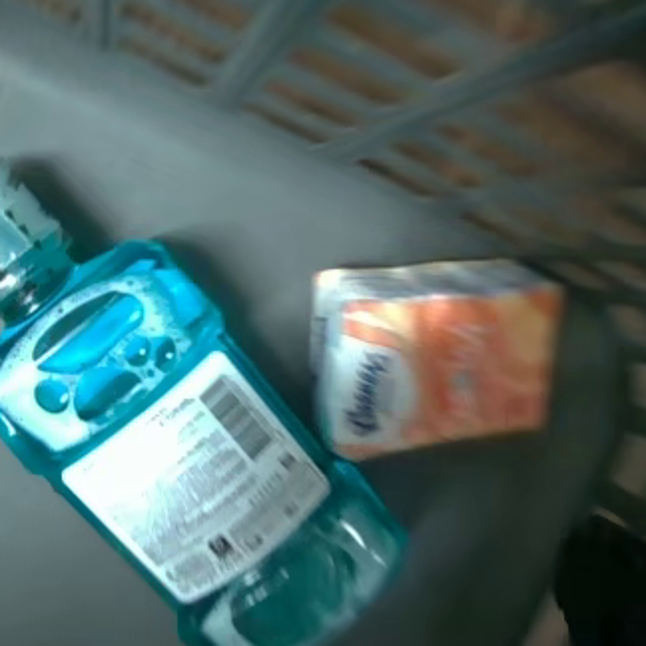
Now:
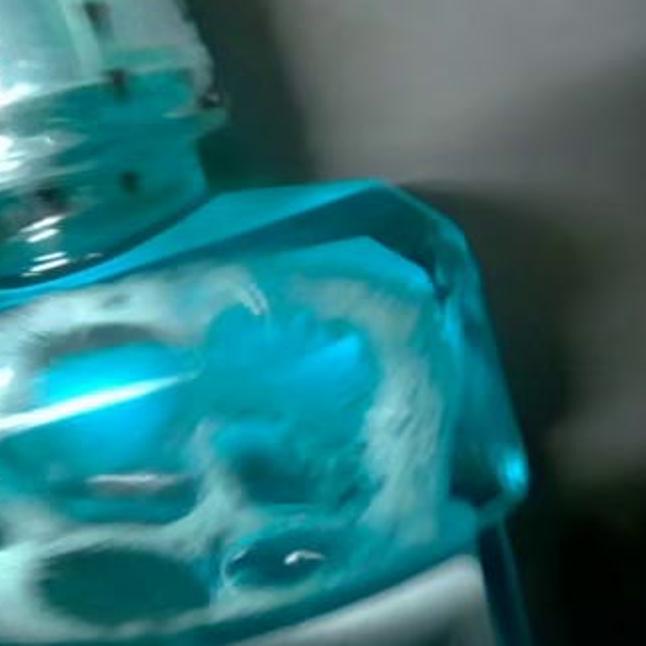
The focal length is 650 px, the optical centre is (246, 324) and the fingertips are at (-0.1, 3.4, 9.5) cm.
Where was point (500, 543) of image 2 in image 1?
[227, 341]
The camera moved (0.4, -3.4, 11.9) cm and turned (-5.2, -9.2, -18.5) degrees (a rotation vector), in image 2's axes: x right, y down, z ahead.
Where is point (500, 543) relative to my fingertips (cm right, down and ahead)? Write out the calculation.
In image 1: (227, 341)
Lens distortion: small
Without the rotation = (227, 341) rotated by (5.2, 9.2, 18.5) degrees = (335, 293)
Shift in y = 293 - 543 = -250 px
Pixels from centre = 293 - 324 = -31 px
Depth = (focal length * move down - pixels from centre * move ahead) / shift = (650 * (-3.4) - (-31) * 11.9) / (-250) = (-2210 - (-368.9)) / (-250) = -1841.1 / (-250) = 7.4 cm
Right of the camera = (x - centre x) * depth / focal length = (500 - 246) * 7.4 / 650 = 2.9 cm
Down from the camera = (y - centre y) * depth / focal length = (543 - 324) * 7.4 / 650 = 2.5 cm
Offset = (right, down, depth) - fingertips = (2.9, 2.5, 7.4) - (-0.1, 3.4, 9.5) = (3.0, -0.9, -2.1) cm
Between the fingers? maybe
